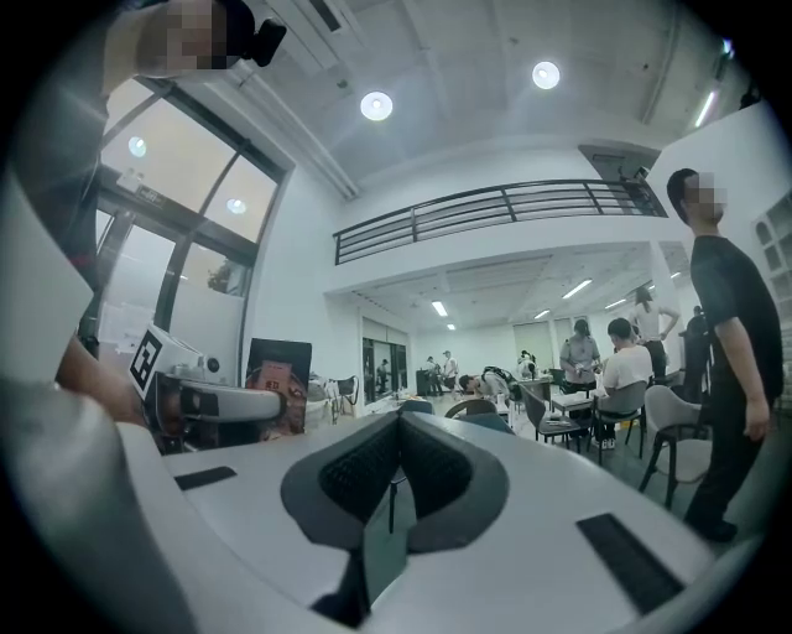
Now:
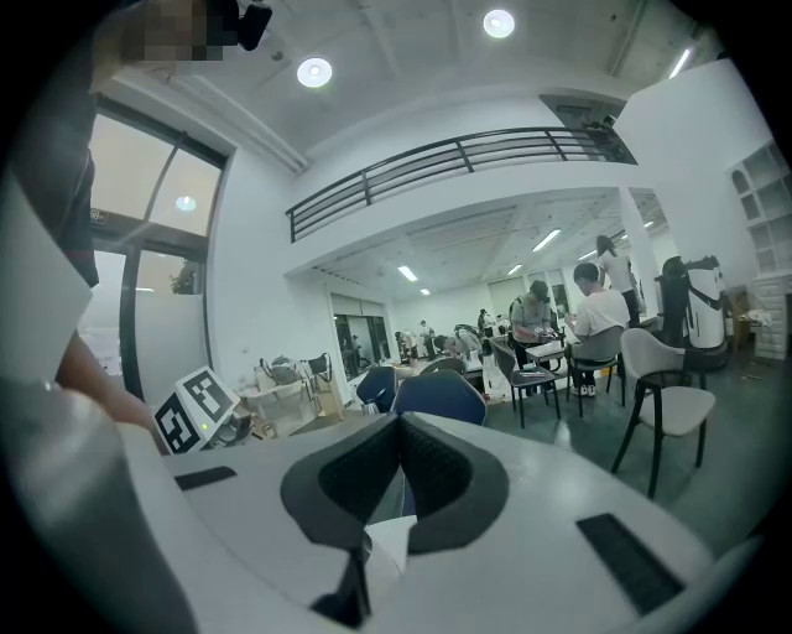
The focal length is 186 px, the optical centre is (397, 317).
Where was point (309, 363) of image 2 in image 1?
[338, 383]
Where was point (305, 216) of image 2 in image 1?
[351, 241]
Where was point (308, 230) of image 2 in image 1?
[353, 256]
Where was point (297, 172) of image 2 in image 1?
[348, 198]
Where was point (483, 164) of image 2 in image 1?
[525, 213]
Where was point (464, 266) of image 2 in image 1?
[493, 307]
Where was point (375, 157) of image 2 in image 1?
[424, 196]
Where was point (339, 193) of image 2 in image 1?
[387, 226]
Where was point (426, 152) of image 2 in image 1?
[472, 197]
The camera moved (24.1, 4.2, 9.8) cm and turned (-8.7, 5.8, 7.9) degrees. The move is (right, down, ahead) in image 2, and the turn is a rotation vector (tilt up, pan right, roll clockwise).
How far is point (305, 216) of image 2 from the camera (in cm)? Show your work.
In image 1: (351, 241)
Lens distortion: too large to triangulate
Depth ≈ 311.4 cm
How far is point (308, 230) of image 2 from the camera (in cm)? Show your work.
In image 1: (353, 256)
Lens distortion: too large to triangulate
Depth ≈ 309.2 cm
